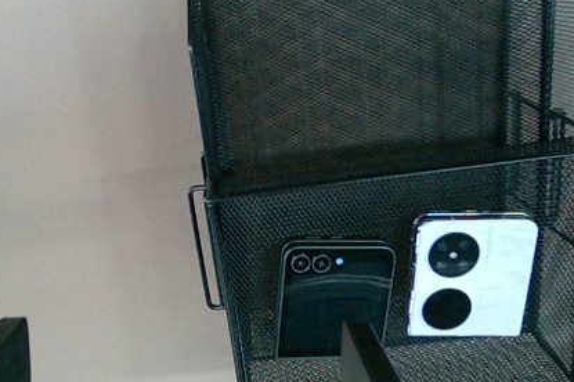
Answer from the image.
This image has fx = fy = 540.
1. If the lilac phone located at column 472, row 276 is struck on the side facing away from the small black phone located at column 334, row 296, which way does it get knocked from the camera's view, right or left?
left
2. To tap the lilac phone located at column 472, row 276 on the edge farthest from the gripper, which edge should the gripper aim for, left or right as seen by the camera?
right
3. As the wrist camera sees it, which direction, right or left, brings the gripper toward contact with the small black phone located at column 334, row 296?
right
